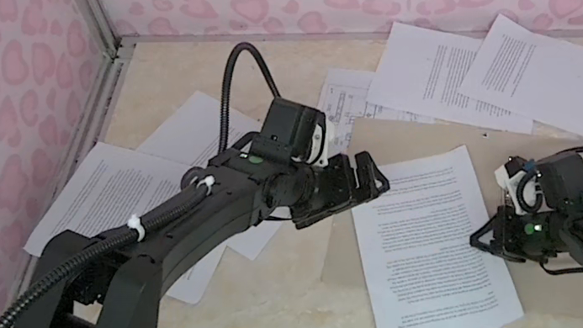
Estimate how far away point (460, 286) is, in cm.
91.0
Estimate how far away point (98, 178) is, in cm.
103.2
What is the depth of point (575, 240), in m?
0.743
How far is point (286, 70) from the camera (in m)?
1.195
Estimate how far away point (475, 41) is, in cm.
123.1
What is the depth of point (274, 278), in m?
0.924
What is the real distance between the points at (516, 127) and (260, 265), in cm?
48.4
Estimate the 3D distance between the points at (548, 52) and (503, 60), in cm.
9.3
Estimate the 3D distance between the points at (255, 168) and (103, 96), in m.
0.656
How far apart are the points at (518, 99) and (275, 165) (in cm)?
58.7
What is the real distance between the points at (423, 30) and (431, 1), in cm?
6.8
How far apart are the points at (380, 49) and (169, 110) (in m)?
0.405
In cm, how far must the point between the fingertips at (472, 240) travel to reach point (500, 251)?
11.0
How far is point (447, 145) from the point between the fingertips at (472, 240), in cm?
17.4
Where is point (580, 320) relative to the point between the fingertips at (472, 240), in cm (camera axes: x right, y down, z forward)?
13.9, 9.3, -7.9
